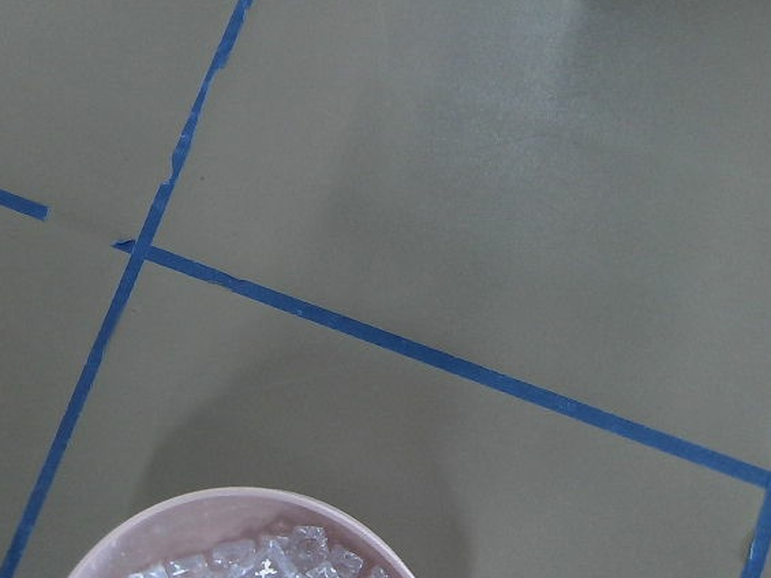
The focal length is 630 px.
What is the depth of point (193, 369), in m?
0.40
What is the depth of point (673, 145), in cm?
38.6
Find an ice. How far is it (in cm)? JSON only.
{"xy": [309, 541], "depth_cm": 34.3}
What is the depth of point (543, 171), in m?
0.39
